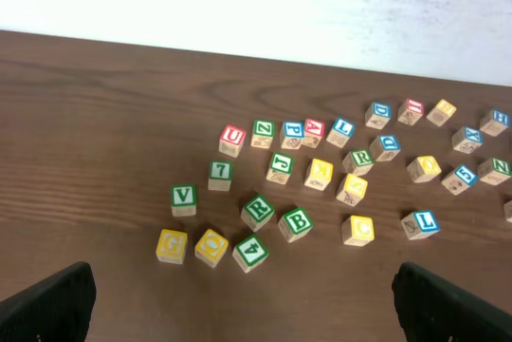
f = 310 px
- camera depth of the yellow cube seen at (212, 245): 36.0 centimetres
- fingertips to the green-edged cube seen at (250, 252): 27.4 centimetres
